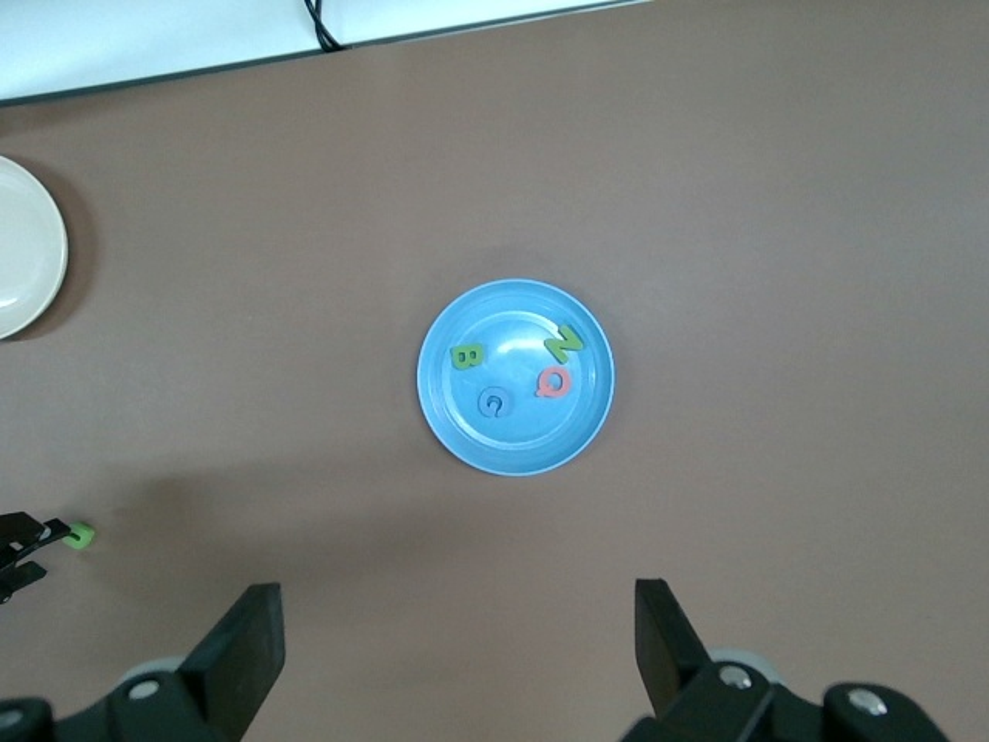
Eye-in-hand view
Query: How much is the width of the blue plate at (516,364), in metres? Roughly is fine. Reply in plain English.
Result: The blue plate at (516,364) measures 0.20 metres across.
